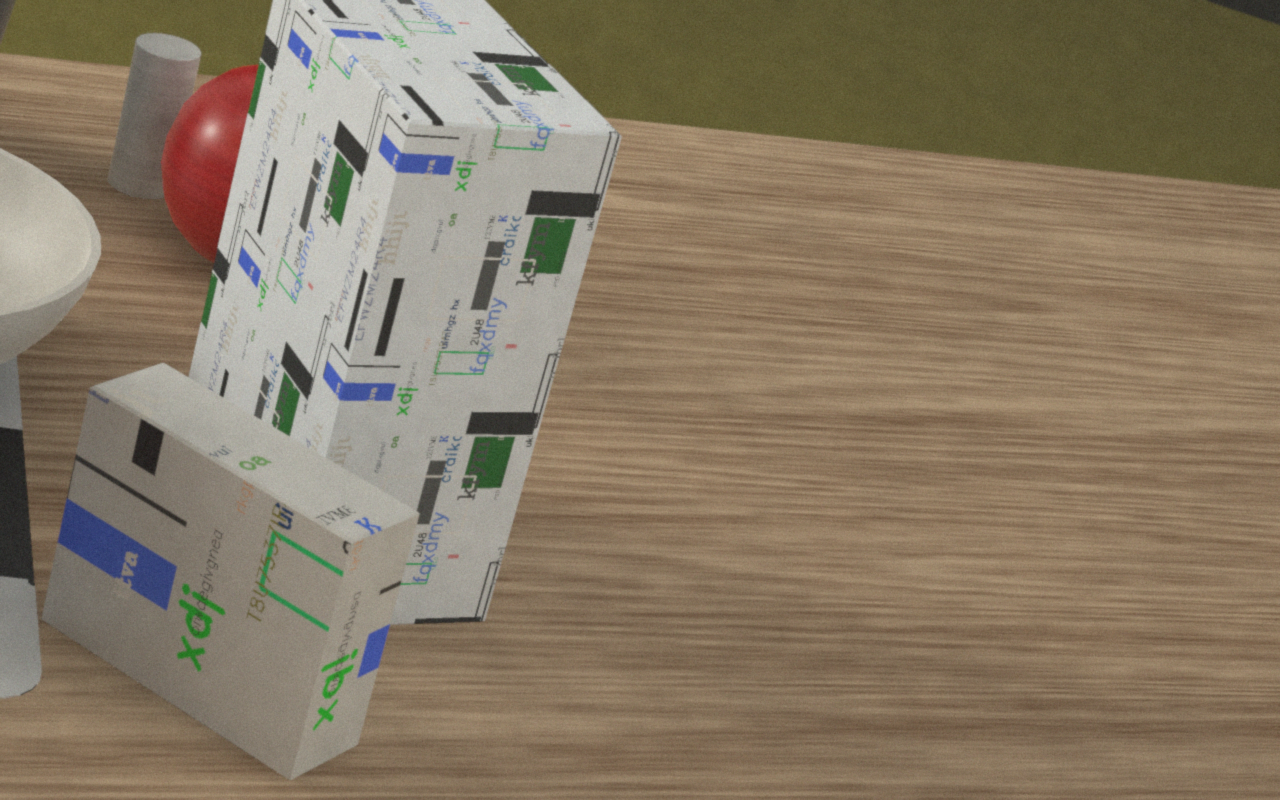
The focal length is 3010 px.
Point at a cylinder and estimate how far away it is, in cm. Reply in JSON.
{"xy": [151, 111], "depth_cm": 105.5}
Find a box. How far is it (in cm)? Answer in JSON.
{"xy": [227, 567], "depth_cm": 76.7}
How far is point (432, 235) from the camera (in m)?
0.793
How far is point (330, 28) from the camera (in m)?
0.817
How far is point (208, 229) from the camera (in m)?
1.004
